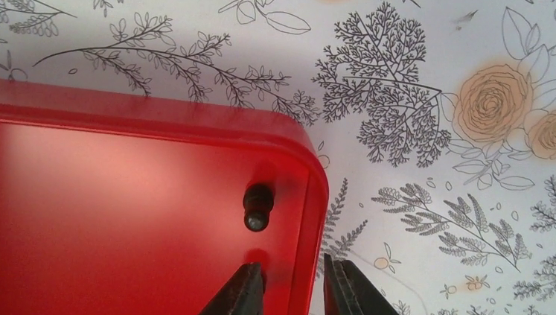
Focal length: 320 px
Estimate depth: the surface at column 288, row 240. In centimetres, please. Just the number.

16.5

Between the surface at column 256, row 240 and the surface at column 310, row 153, which is at greater depth?

surface at column 256, row 240

What depth would a depth sensor at the camera report for the surface at column 368, row 176 (centimetres)? Just the number.

16.6

From the viewpoint of this shot, is the surface at column 65, row 298 under 40 cm away? Yes or no?

Yes.

What's the camera's distance to the surface at column 371, row 109 (centimetres)? Just the number.

15.6

Can you tell how far the surface at column 93, row 189 is from the camera (centimetres)? Just the number.

15.7

